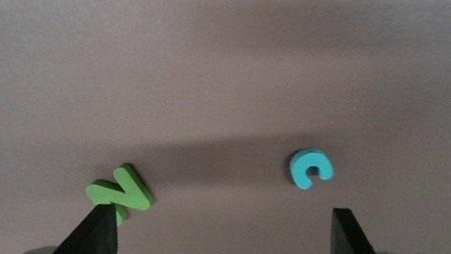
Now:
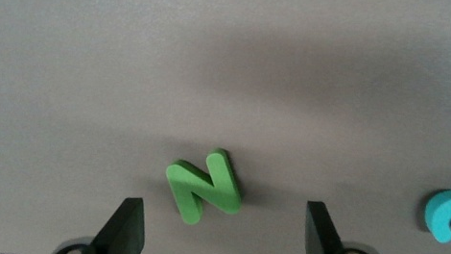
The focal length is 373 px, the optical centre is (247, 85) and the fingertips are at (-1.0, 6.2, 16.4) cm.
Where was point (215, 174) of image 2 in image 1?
[123, 183]
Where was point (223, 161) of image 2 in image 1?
[126, 172]
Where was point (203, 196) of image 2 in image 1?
[120, 202]
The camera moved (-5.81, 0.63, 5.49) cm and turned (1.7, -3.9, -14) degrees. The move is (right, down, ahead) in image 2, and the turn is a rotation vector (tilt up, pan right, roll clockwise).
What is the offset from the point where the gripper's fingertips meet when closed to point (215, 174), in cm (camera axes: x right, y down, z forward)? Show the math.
In image 1: (123, 183)
Lens distortion: small
Without the rotation = (123, 183) rotated by (-1.7, 3.9, 14) degrees = (129, 163)
Disparity in x = 129 − 215 = -86 px
Pixels from centre = 129 − 247 = -118 px
Depth = (focal length × move right − pixels from centre × move ahead) / disparity = (373 × (-5.81) − (-118) × 5.49) / (-86) = (-2167.13 − (-647.82)) / (-86) = -1519.31 / (-86) = 17.7 cm
Right of the camera = (x − centre x) × depth / focal length = (215 − 247) × 17.7 / 373 = -1.5 cm
Down from the camera = (y − centre y) × depth / focal length = (174 − 85) × 17.7 / 373 = 4.2 cm
From the fingertips = (right, down, depth) − fingertips = (-1.5, 4.2, 17.7) − (-1.0, 6.2, 16.4) = (-0.5, -2.0, 1.3) cm
Between the fingers? no
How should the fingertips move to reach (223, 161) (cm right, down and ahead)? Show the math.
In image 1: (126, 172)
Lens distortion: small
Without the rotation = (126, 172) rotated by (-1.7, 3.9, 14) degrees = (134, 153)
Disparity in x = 134 − 223 = -89 px
Pixels from centre = 134 − 247 = -113 px
Depth = (focal length × move right − pixels from centre × move ahead) / disparity = (373 × (-5.81) − (-113) × 5.49) / (-89) = (-2167.13 − (-620.37)) / (-89) = -1546.76 / (-89) = 17.4 cm
Right of the camera = (x − centre x) × depth / focal length = (223 − 247) × 17.4 / 373 = -1.1 cm
Down from the camera = (y − centre y) × depth / focal length = (161 − 85) × 17.4 / 373 = 3.5 cm
From the fingertips = (right, down, depth) − fingertips = (-1.1, 3.5, 17.4) − (-1.0, 6.2, 16.4) = (-0.1, -2.7, 1.0) cm
Between the fingers? no
